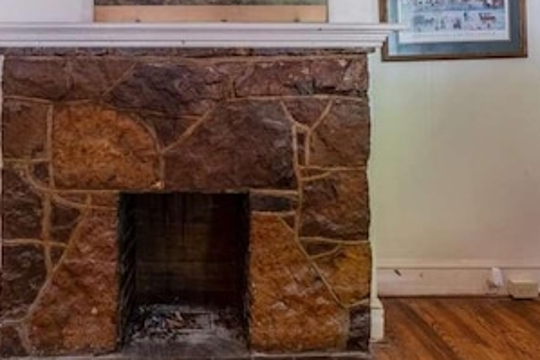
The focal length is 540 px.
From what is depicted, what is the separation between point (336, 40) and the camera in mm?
2070

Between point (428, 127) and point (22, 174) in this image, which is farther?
point (428, 127)

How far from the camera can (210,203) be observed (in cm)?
250

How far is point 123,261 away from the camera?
2223mm

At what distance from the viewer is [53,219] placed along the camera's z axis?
2.05 meters

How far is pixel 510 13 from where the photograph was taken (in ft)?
9.19

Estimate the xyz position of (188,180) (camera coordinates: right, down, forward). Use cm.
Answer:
(-32, 0, 210)

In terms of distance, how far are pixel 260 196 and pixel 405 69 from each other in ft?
3.70

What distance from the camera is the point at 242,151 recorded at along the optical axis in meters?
2.11

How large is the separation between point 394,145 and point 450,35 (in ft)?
2.02

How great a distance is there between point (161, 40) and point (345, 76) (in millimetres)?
725

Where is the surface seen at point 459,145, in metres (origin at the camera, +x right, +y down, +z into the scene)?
(0.93, -0.19, 2.88)

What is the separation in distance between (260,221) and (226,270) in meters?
0.51

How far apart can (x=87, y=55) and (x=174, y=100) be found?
0.38m

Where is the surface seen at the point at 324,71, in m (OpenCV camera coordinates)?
(0.20, -0.42, 2.12)

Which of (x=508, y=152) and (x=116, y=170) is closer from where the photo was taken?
(x=116, y=170)

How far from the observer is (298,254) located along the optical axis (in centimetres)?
222

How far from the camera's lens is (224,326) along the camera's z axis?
8.00ft

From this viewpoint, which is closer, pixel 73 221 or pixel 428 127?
pixel 73 221

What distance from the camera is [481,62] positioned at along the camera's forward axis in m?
2.83

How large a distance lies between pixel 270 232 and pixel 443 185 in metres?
1.13
